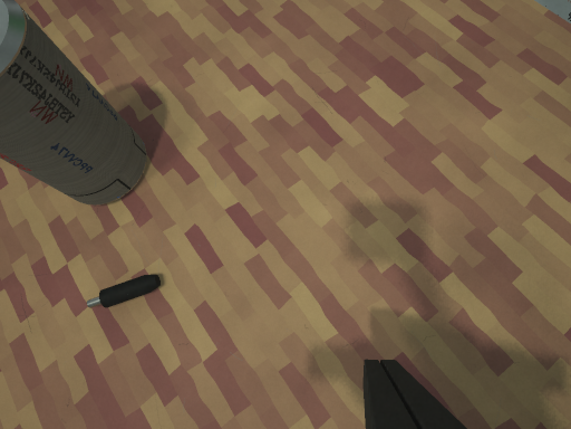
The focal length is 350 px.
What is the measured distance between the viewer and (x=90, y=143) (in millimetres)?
205

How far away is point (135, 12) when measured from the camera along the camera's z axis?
320mm

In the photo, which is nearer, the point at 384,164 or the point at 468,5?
the point at 384,164

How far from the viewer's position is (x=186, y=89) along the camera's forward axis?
28.5 centimetres

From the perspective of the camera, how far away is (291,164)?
0.252 m

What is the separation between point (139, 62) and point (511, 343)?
0.338 m

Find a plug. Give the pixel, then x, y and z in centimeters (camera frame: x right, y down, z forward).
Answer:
(125, 291), at (-10.1, 4.8, 22.2)

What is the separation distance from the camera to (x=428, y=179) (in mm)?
238

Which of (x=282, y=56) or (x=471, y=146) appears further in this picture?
(x=282, y=56)

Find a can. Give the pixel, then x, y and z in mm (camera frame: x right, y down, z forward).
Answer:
(60, 118), at (-116, -49, 182)

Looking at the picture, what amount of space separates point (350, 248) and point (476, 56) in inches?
7.01

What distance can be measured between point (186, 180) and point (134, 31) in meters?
0.160

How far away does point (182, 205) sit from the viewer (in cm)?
25.1

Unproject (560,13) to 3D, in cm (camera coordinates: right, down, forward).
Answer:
(82.6, -60.1, 106.0)

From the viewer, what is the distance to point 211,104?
27.7 cm

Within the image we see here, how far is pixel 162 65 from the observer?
296mm

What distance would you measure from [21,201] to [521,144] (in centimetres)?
36.2

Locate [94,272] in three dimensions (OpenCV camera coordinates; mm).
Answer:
(-131, 39, 241)

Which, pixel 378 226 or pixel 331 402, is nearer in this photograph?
pixel 331 402
